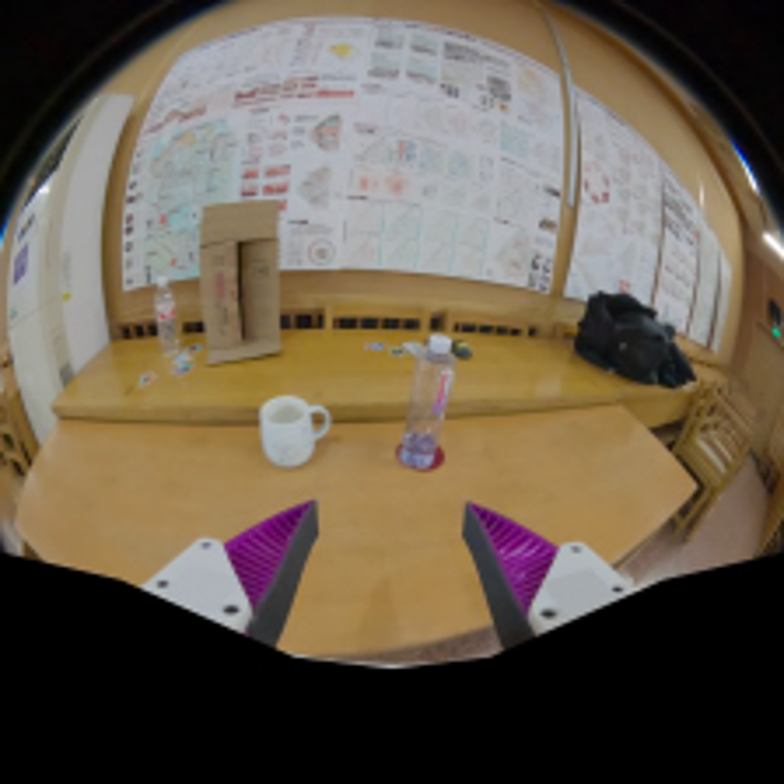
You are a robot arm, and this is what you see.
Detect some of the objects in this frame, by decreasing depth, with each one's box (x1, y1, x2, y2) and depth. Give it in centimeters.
wooden chair: [444, 308, 546, 336]; 113.1 cm
wooden chair: [326, 298, 430, 332]; 100.6 cm
black backpack: [574, 290, 696, 388]; 83.6 cm
brown cardboard box: [200, 203, 280, 364]; 71.6 cm
clear plastic bottle: [154, 276, 178, 354]; 62.4 cm
white mug: [259, 396, 332, 469]; 46.1 cm
clear plastic bottle: [399, 336, 455, 469]; 43.0 cm

